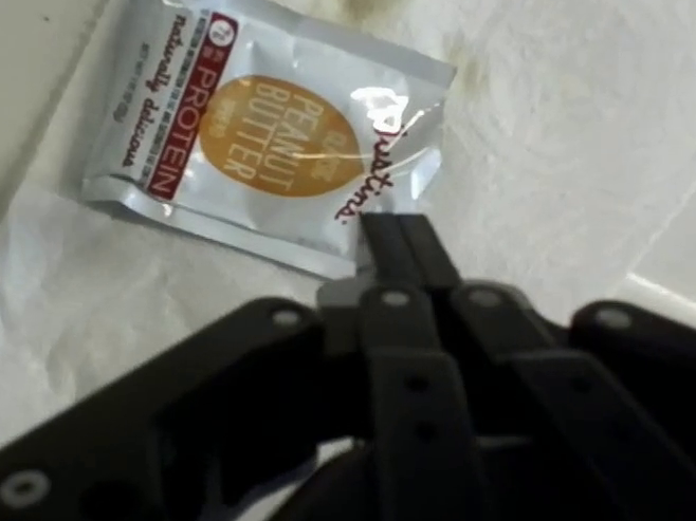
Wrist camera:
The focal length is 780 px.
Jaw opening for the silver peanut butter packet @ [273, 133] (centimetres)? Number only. 6.8
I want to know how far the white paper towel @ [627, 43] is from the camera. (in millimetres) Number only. 229
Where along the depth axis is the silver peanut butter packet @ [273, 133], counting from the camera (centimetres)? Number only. 21.5
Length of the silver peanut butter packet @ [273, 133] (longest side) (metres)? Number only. 0.096
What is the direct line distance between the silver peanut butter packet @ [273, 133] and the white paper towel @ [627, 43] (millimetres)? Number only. 109
